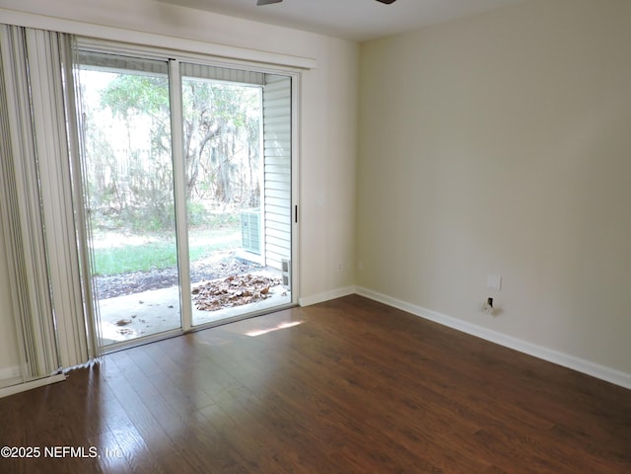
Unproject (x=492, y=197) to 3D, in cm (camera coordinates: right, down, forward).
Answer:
(145, -33, 358)

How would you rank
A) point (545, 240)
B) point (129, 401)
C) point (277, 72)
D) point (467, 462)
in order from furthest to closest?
point (277, 72), point (545, 240), point (129, 401), point (467, 462)

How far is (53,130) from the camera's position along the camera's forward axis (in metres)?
2.87

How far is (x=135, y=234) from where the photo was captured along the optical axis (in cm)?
348

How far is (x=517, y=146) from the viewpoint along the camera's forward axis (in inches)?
133

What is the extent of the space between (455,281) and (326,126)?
197cm

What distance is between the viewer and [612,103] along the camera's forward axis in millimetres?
2863

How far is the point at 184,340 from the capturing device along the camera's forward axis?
3.67 m

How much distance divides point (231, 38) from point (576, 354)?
3639 mm

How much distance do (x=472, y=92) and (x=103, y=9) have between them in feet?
9.34

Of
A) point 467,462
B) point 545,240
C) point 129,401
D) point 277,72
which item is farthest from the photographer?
point 277,72

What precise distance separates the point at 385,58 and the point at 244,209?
2.04 meters

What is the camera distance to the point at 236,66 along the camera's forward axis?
12.3ft

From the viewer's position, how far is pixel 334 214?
4672 mm

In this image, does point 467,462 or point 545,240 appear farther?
point 545,240

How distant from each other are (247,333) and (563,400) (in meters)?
2.42

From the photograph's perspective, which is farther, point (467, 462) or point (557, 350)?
point (557, 350)

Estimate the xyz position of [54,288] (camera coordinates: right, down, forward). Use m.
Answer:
(-1.79, 0.36, 3.00)

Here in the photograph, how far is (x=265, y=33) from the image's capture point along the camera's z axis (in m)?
3.79

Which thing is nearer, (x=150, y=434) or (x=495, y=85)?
(x=150, y=434)

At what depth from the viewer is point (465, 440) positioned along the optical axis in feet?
7.89

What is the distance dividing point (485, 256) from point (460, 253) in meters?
0.23

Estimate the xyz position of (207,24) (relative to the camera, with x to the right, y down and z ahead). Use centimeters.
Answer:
(-86, -169, 347)
